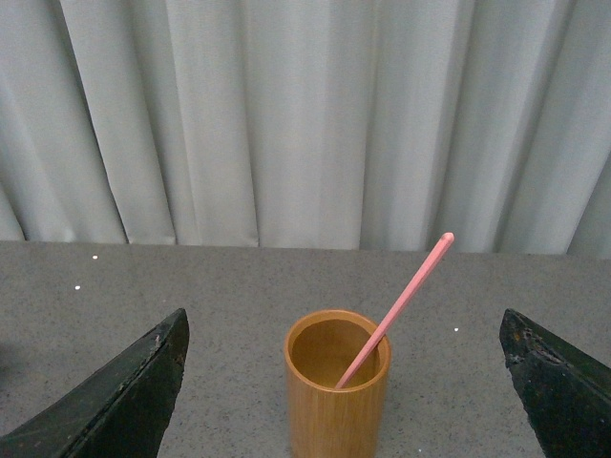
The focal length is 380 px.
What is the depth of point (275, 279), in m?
0.567
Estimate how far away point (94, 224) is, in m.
0.633
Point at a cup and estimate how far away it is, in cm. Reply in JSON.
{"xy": [334, 422], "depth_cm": 27.5}
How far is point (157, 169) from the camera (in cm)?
58.6
